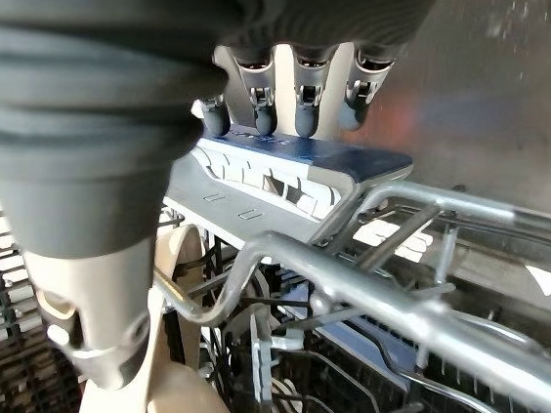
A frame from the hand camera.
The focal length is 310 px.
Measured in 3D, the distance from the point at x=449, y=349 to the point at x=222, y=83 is 2.9 inches.
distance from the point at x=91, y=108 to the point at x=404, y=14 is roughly 2.8 inches
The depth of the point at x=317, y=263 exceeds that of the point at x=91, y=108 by 1.3 inches.
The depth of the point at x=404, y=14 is 2.9 inches.
